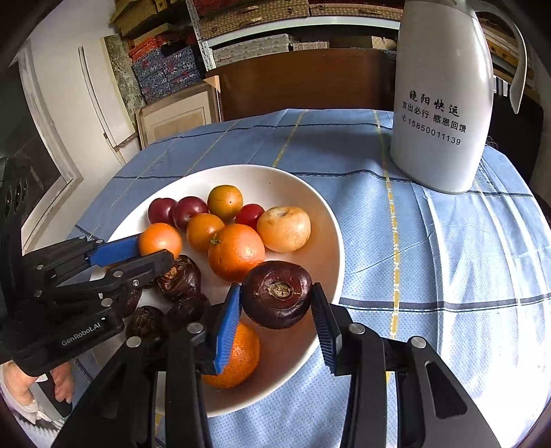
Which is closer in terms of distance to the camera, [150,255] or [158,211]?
[150,255]

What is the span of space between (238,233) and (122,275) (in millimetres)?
85

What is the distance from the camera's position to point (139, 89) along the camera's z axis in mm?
973

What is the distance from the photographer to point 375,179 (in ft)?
0.760

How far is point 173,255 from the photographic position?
14.3cm

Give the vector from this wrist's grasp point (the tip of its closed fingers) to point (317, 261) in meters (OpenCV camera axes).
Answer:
(0.029, -0.017, 0.025)

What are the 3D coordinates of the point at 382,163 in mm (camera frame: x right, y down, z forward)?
(144, -98, 252)

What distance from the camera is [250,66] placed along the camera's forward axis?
2.547 feet

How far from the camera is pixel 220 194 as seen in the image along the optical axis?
19.8 cm

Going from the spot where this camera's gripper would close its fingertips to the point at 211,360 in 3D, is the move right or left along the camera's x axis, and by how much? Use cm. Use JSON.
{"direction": "left", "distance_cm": 2.4}

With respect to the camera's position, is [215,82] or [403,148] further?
[215,82]

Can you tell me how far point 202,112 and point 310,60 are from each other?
602mm

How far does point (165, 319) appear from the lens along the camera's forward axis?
0.123 metres

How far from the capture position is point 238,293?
0.112 m

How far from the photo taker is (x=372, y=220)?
0.639ft

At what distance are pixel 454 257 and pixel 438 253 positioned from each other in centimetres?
1.9

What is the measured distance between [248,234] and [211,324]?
0.255 ft

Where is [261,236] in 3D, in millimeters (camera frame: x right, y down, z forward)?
(-12, 1, 163)

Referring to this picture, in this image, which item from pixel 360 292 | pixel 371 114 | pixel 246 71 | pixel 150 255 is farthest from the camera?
pixel 246 71

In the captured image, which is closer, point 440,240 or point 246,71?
point 440,240

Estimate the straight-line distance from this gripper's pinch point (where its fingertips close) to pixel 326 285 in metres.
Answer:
0.031

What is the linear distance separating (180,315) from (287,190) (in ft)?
0.483

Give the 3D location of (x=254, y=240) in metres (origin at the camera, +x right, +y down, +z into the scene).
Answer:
(-0.016, 0.004, 0.151)

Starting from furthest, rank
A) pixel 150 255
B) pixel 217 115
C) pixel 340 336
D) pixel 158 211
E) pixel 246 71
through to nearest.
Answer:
pixel 217 115, pixel 246 71, pixel 158 211, pixel 150 255, pixel 340 336

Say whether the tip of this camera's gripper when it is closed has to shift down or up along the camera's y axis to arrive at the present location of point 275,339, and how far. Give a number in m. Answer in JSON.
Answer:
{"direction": "down", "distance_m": 0.033}

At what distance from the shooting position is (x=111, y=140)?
93.3cm

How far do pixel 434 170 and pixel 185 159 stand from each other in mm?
413
